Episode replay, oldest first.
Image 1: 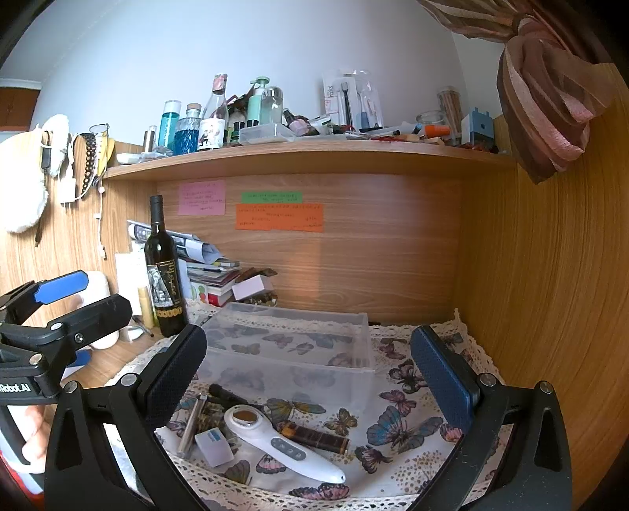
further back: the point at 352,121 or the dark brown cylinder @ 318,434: The point at 352,121
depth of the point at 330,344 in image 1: 43.2cm
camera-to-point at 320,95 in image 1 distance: 47.6cm
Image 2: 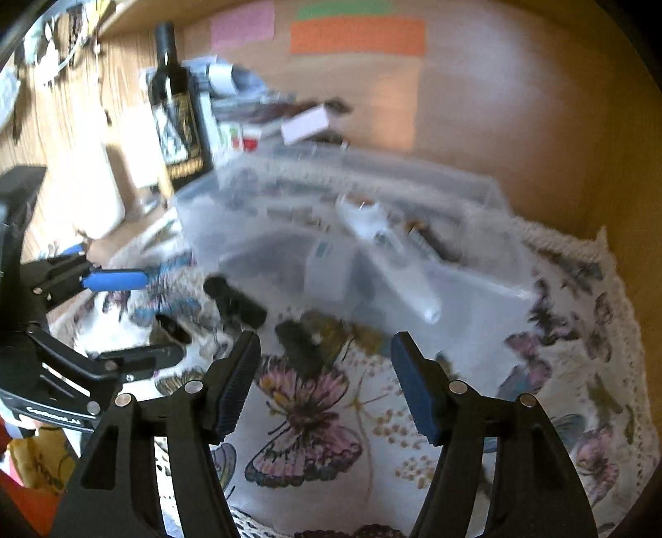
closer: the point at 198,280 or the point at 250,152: The point at 198,280
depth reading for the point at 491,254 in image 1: 32.5cm
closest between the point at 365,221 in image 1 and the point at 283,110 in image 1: The point at 283,110 in image 1
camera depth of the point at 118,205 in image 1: 43.5cm
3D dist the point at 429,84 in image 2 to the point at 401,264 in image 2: 27.4cm
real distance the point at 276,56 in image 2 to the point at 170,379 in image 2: 45.8cm
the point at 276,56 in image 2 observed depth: 30.0cm
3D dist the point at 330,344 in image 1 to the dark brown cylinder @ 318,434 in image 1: 21.5cm
